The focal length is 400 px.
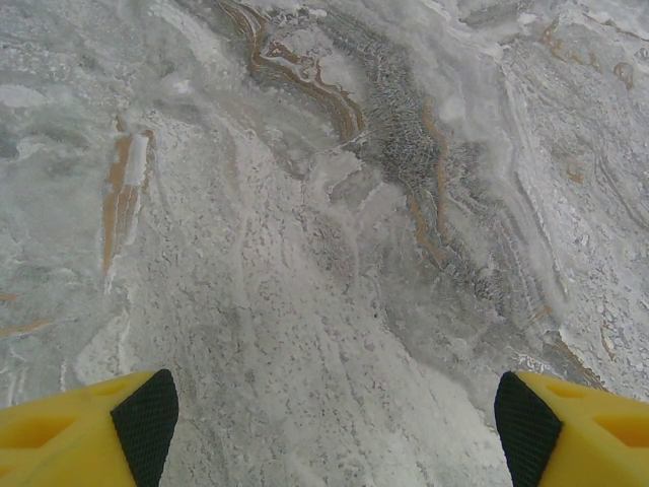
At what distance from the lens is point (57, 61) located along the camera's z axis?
0.144m

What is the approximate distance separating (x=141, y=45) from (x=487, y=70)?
0.500ft

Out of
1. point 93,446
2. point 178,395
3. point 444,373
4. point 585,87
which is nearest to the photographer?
point 93,446

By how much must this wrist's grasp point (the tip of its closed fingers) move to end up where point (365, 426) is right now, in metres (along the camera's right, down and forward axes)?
(0.011, 0.029, 0.045)

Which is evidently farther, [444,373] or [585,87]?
[585,87]

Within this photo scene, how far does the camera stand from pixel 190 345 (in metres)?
0.132

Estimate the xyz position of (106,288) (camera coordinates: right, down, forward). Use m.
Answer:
(-0.073, 0.015, 0.130)

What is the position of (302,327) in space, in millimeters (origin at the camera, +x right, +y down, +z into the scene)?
(-9, 29, 141)

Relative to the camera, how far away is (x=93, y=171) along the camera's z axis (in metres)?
0.138

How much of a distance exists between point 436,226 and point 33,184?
147mm

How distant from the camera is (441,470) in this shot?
0.460 ft

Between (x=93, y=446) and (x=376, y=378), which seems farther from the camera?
(x=376, y=378)

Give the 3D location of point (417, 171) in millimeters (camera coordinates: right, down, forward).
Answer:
(37, -30, 166)

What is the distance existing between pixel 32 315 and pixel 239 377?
0.222ft

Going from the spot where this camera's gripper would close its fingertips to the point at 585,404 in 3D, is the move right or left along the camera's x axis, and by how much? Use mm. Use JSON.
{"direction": "right", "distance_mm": 45}

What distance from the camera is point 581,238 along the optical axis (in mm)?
177

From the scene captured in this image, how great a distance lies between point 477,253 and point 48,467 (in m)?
0.151

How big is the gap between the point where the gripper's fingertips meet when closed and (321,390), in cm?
4.8

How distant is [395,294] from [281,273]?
4.4 cm

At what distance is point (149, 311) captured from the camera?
5.18 inches

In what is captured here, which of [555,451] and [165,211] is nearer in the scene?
[555,451]

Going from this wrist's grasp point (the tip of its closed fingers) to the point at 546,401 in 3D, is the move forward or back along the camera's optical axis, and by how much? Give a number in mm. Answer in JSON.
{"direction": "back", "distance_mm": 21}

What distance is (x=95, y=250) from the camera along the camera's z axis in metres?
0.132

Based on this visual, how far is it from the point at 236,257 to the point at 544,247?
0.130 metres

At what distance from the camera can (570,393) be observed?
7.7cm

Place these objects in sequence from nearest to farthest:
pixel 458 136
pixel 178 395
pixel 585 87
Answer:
1. pixel 178 395
2. pixel 458 136
3. pixel 585 87

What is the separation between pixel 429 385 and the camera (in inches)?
5.77
